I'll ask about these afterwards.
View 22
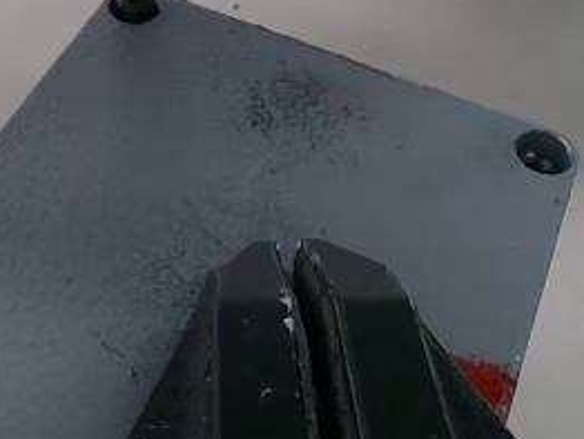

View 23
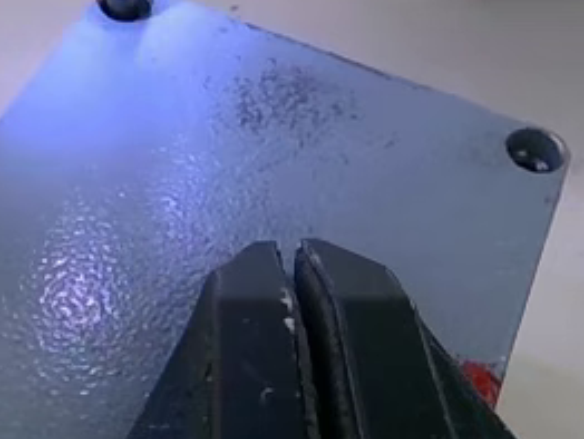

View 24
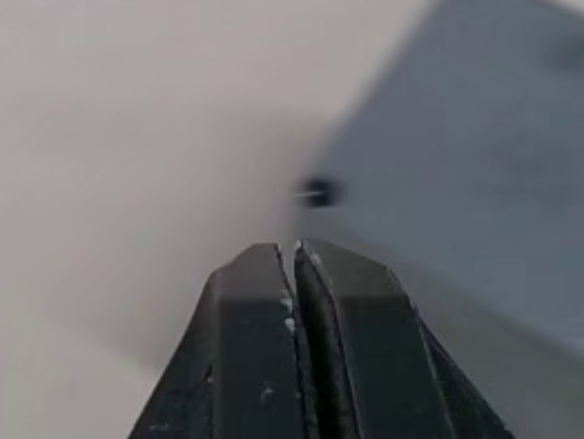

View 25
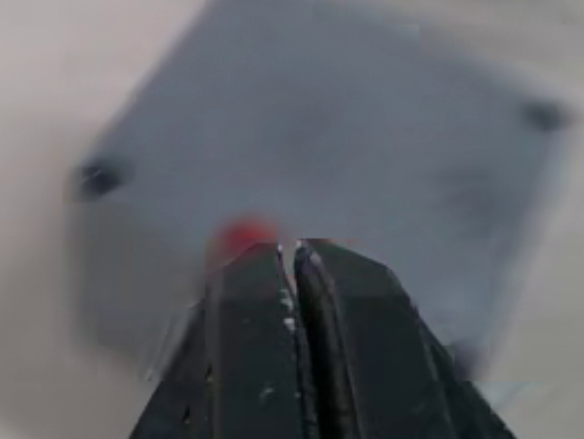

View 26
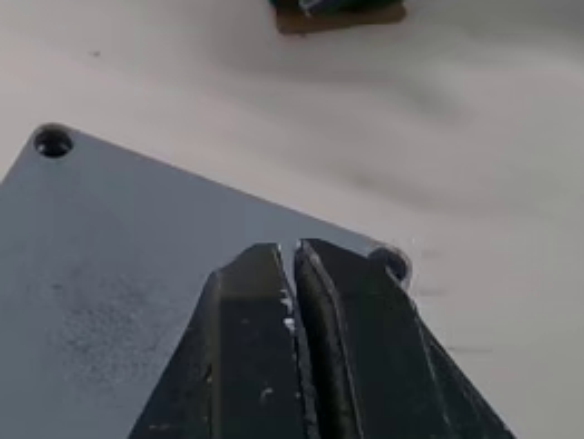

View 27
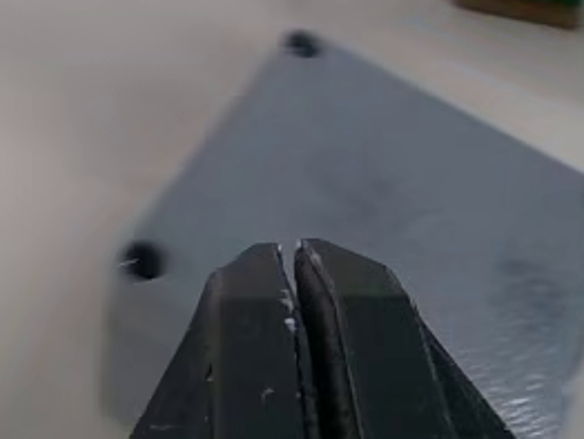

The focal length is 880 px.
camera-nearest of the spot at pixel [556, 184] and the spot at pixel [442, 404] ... The spot at pixel [442, 404].
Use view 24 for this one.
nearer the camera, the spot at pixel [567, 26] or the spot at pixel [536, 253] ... The spot at pixel [536, 253].
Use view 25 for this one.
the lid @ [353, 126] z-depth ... 17.3 cm.
